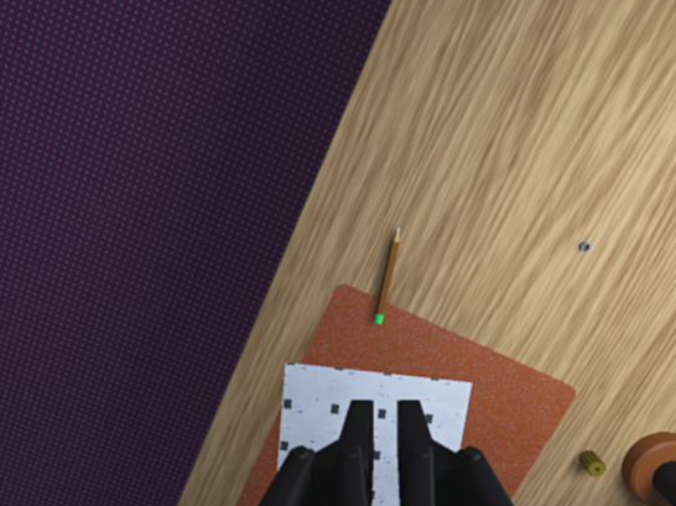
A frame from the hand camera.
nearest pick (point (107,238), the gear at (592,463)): the gear at (592,463)
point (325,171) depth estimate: 41 cm
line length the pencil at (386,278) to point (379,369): 11 cm
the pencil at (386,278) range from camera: 41 cm
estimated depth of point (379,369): 43 cm
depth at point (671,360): 40 cm
